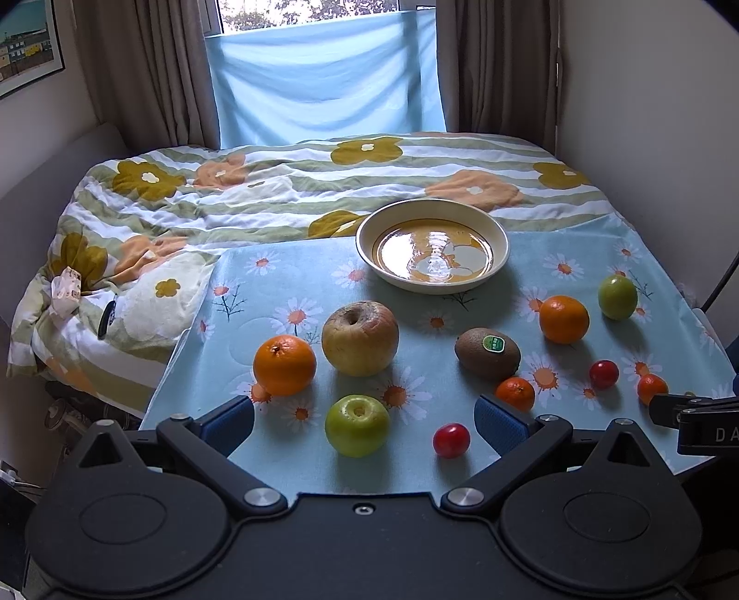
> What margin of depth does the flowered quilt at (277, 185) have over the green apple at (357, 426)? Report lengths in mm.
800 mm
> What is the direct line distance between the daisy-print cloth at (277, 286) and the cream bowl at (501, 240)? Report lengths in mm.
302 mm
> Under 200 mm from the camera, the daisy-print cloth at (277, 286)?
No
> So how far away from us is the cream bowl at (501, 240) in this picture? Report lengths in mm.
422 mm
